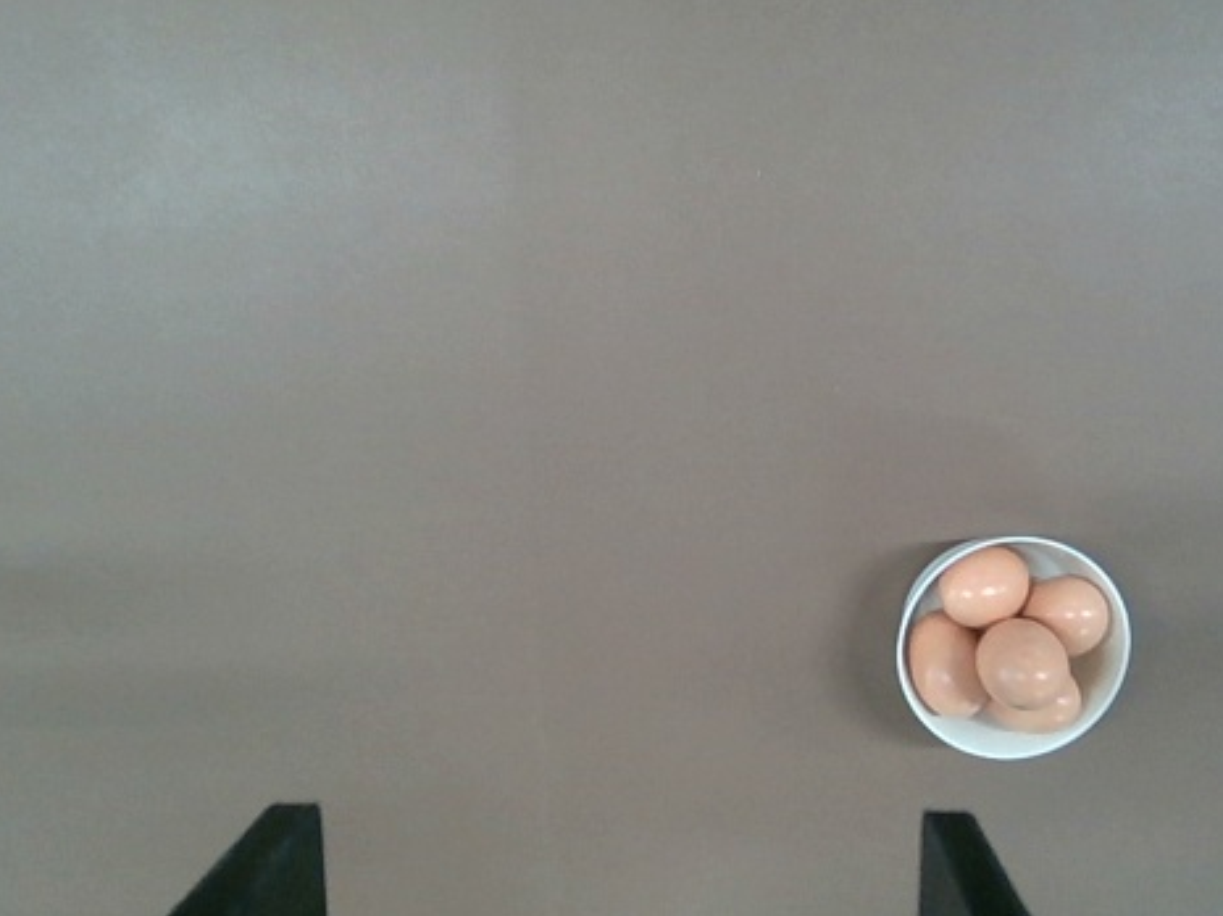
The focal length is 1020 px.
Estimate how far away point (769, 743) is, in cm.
57.1
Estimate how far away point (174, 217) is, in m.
0.523
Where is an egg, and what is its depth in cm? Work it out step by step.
Position in the image: (940, 643)
Opposite edges: (935, 611), (954, 718)
Span in pixels = sqrt((954 - 935)^2 + (718 - 611)^2) = 109 px
Physical span: about 5.4 cm
Distance = focal length * physical span / span in pixels = 1020 * 5.4 / 109 = 50.5 cm
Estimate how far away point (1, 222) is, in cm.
52.3
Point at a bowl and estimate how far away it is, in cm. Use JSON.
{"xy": [1098, 669], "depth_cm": 52.3}
